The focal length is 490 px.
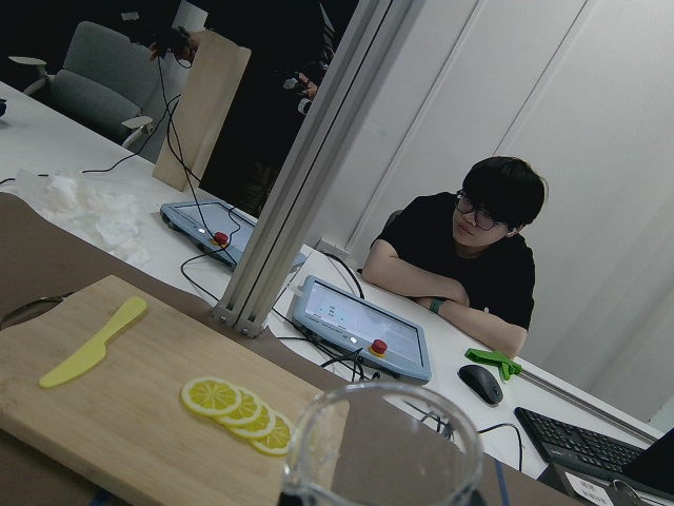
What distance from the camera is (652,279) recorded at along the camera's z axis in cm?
224.6

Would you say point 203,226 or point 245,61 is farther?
point 245,61

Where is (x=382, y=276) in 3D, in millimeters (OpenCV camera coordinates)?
(117, 67, 1283)

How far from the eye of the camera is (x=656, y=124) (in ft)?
7.322

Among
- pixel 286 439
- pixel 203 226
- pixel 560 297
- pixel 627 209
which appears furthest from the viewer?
pixel 560 297

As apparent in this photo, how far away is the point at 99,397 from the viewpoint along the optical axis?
431 mm

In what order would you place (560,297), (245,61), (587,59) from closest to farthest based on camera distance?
(245,61)
(587,59)
(560,297)

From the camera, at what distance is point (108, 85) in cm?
229.5

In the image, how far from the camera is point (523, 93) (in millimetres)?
2265

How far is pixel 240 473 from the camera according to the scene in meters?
0.431

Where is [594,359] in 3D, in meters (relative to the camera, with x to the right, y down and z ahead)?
(1.250, 0.530, 2.373)

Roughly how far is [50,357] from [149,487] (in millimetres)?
158

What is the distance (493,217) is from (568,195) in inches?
54.22

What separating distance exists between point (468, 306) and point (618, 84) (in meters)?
1.552

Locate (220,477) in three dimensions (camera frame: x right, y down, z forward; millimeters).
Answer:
(-101, 194, 418)

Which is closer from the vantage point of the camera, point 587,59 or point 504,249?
point 504,249

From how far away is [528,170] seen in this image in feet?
3.989

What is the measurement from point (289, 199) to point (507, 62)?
6.647ft

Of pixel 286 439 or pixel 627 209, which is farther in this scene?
pixel 627 209

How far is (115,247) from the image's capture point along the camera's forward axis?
0.845m

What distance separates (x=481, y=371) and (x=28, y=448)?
0.894 metres

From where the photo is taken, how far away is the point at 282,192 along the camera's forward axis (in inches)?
22.71

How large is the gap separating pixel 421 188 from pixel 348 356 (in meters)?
1.703
